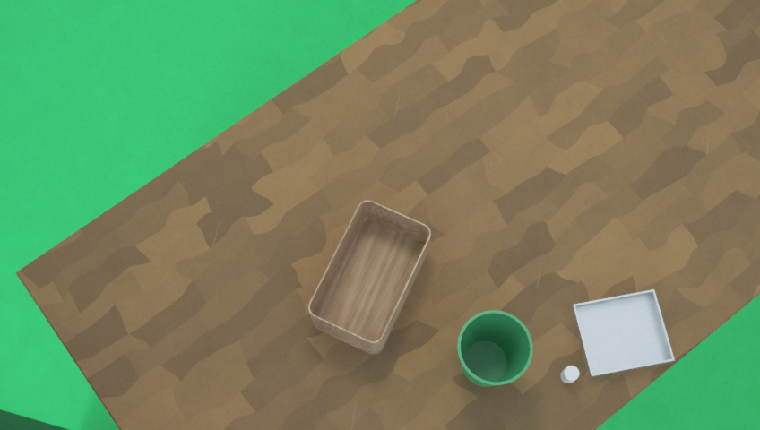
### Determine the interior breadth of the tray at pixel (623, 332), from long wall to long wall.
approx. 7.7 centimetres

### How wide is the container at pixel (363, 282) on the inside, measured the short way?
approx. 8.3 centimetres

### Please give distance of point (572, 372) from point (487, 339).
approx. 9.7 centimetres

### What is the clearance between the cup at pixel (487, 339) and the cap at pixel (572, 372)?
approx. 5.4 centimetres

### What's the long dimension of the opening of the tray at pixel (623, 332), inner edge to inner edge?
approx. 9.0 centimetres

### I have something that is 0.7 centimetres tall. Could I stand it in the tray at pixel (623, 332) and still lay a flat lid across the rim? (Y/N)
Y

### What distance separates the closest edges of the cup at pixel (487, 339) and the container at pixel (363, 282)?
approx. 7.4 centimetres

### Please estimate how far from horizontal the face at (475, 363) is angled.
approx. 0 deg

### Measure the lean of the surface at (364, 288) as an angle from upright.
approx. 90 deg

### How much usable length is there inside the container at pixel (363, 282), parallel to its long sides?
approx. 13.9 centimetres

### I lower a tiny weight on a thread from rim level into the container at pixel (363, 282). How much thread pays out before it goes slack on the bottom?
approx. 6.9 centimetres

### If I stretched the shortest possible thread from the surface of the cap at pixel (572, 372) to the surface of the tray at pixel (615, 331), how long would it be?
approx. 1.4 centimetres

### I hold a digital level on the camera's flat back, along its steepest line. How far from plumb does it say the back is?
approx. 72 deg

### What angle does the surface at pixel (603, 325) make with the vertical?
approx. 90 deg

